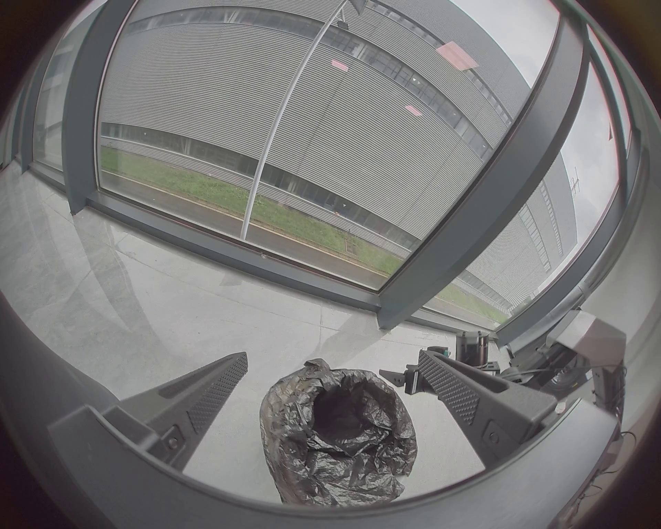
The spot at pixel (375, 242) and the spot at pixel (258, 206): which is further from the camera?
The spot at pixel (375, 242).
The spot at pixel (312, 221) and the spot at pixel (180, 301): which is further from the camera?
The spot at pixel (312, 221).
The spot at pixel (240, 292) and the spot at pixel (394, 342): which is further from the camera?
The spot at pixel (394, 342).
